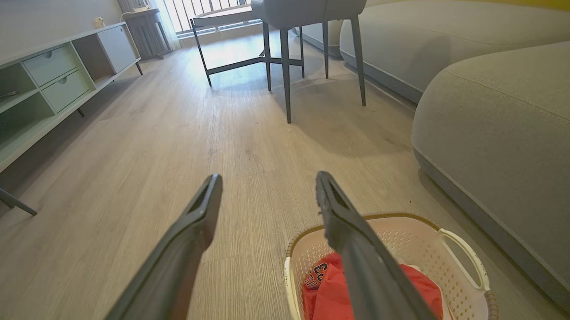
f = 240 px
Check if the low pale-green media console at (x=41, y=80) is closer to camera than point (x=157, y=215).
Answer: no
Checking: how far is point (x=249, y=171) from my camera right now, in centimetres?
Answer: around 89 cm
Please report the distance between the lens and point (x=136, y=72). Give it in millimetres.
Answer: around 2397 mm
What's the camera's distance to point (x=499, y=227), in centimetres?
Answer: around 48 cm
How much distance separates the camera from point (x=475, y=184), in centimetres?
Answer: around 51 cm
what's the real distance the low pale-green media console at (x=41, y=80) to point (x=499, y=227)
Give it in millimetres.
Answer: around 1912 mm
